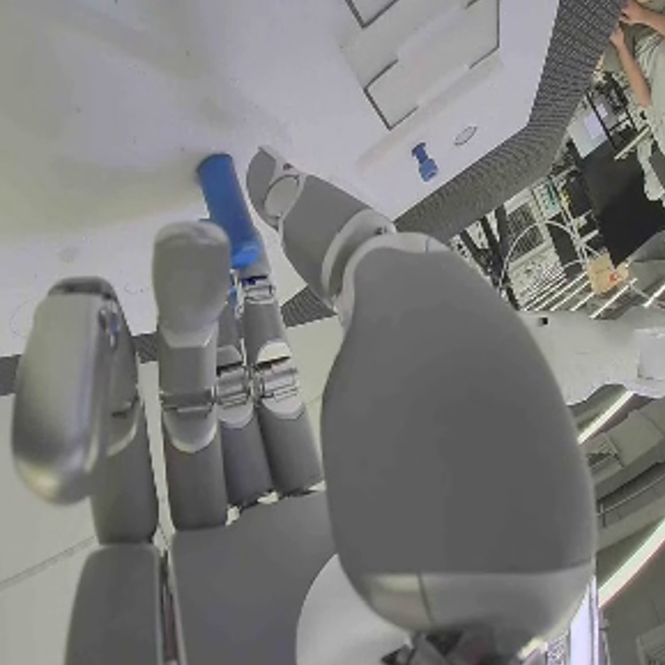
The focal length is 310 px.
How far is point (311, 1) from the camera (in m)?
0.09
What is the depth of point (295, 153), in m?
0.16
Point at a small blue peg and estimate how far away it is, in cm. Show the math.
Position in the image: (228, 208)
Edge pixels: (210, 155), (249, 268)
Span in pixels = √((249 - 210)² + (268 - 155)²) = 120 px
Real span ≈ 4.6 cm
Depth = focal length · real span / span in pixels = 310 · 4.6 / 120 = 11.9 cm
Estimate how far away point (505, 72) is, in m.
0.17
